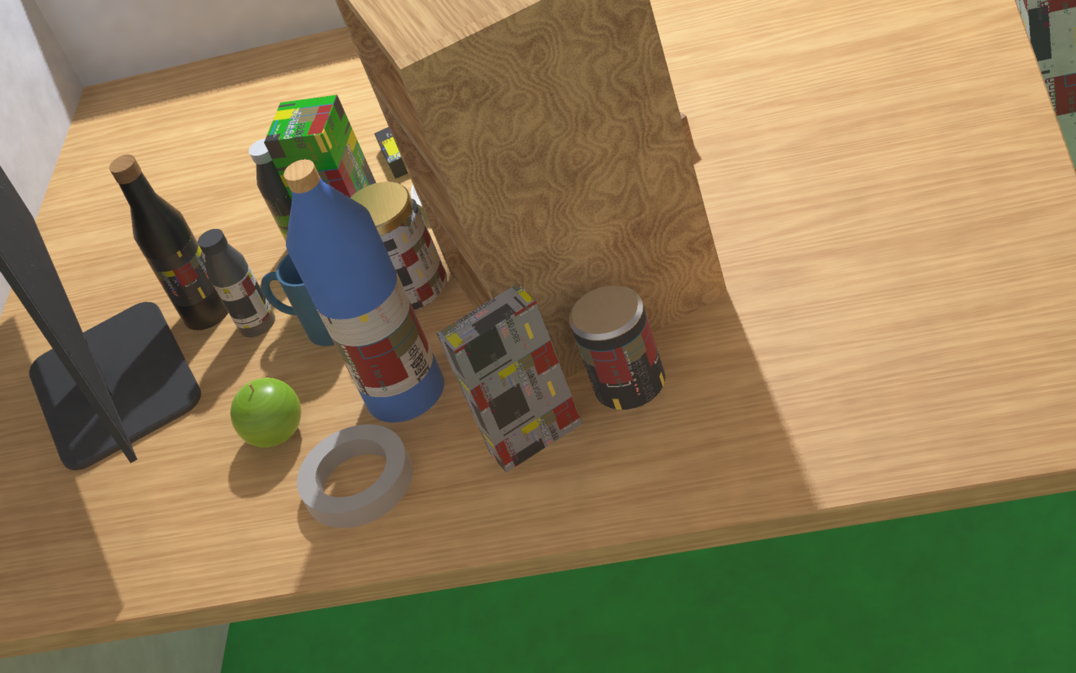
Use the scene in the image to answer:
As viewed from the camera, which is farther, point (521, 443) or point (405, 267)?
point (405, 267)

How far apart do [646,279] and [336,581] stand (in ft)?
1.42

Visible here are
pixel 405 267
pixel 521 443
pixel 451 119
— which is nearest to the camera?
pixel 451 119

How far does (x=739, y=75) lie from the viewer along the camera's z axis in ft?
6.48

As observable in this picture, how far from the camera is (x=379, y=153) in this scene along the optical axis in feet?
6.77

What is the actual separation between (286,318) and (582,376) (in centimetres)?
39.5

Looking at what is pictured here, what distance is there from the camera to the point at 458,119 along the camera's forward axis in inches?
57.27

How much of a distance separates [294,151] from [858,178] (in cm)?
61.9

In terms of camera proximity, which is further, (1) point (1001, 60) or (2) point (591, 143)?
(1) point (1001, 60)

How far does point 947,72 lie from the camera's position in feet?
6.14

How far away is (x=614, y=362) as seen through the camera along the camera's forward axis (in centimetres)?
158.1

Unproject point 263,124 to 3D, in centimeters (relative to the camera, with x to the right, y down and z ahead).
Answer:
(-36.8, -28.4, 218.5)

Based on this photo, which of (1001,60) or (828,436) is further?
(1001,60)

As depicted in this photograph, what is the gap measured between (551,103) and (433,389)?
1.213 ft

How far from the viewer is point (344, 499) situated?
1620 mm

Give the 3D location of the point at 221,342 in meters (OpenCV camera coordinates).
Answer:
(-0.366, 0.007, 1.883)

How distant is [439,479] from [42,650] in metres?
0.44

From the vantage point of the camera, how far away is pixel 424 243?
1.79 m

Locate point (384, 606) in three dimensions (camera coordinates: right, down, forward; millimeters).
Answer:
(-233, 411, 2479)

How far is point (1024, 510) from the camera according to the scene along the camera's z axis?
228.8 centimetres

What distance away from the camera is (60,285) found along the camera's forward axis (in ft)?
6.04

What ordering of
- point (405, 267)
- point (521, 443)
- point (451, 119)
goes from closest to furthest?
1. point (451, 119)
2. point (521, 443)
3. point (405, 267)

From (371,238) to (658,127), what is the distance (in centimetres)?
29.5
